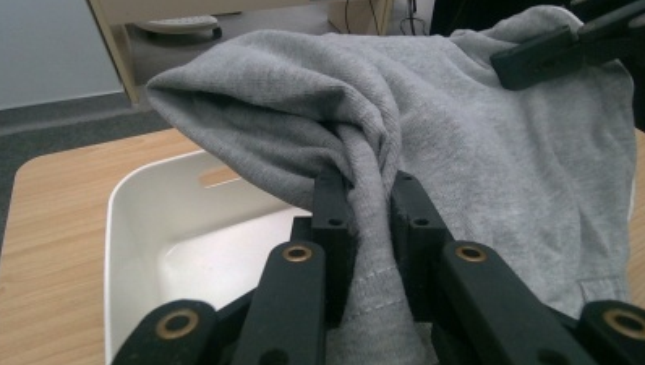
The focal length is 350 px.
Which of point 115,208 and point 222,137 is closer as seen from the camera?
point 222,137

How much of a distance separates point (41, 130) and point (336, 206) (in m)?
1.630

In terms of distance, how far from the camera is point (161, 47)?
1.774 metres

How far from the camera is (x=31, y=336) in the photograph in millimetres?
276

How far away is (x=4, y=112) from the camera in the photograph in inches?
50.05

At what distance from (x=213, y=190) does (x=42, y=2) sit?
125.5cm

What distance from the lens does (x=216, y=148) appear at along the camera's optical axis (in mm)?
133

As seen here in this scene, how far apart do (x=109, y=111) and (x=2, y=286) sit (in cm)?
131.5

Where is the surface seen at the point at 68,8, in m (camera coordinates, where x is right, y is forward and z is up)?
(-0.833, 1.144, 0.570)

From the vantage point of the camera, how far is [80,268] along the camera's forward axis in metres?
0.316

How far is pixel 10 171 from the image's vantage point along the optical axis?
1170 millimetres

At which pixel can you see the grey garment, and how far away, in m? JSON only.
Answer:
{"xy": [436, 122], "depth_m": 0.158}

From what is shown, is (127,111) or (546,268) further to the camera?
(127,111)

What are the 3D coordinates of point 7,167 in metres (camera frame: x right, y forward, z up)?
(-1.054, 1.176, 0.049)

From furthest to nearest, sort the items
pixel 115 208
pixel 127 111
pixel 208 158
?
pixel 127 111 → pixel 208 158 → pixel 115 208

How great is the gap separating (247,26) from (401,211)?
2131 millimetres

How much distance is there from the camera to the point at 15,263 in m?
0.316

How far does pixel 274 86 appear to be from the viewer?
11.2 centimetres

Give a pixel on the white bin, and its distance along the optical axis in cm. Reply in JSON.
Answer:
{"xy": [146, 234], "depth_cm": 31.2}
